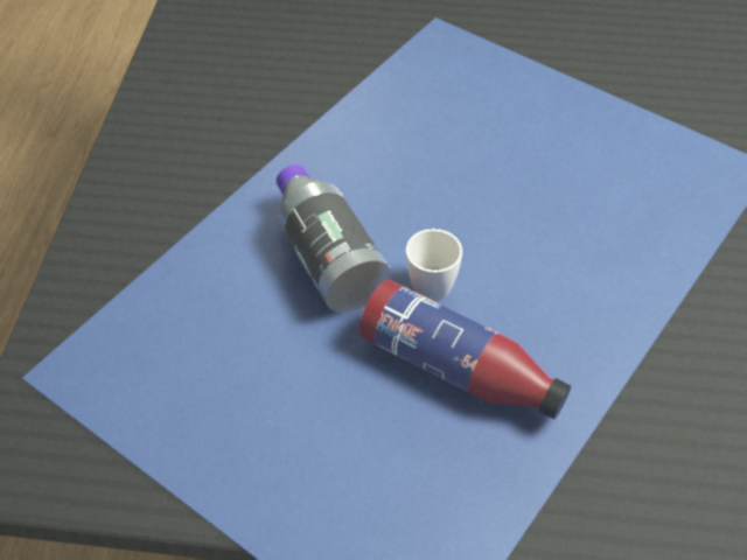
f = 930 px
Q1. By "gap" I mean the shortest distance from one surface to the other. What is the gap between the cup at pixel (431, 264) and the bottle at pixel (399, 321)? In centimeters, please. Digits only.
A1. 1.5

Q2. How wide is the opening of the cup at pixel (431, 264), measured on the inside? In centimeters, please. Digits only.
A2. 4.4

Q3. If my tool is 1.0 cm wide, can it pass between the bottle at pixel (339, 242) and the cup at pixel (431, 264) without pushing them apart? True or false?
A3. True

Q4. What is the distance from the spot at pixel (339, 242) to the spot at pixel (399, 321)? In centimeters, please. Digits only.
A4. 8.9

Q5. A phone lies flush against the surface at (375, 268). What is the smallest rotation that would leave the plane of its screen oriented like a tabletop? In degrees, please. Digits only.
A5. 90

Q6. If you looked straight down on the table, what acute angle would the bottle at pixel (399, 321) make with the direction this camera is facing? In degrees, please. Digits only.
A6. 57

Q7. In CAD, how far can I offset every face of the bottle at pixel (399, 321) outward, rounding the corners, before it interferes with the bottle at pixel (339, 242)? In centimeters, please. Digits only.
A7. 1.0

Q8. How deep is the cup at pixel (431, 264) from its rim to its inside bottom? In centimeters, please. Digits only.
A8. 4.4

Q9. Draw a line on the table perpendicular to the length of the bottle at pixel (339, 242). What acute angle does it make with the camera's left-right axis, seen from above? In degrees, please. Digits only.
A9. 26

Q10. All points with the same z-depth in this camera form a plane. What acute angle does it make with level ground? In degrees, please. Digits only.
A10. 38

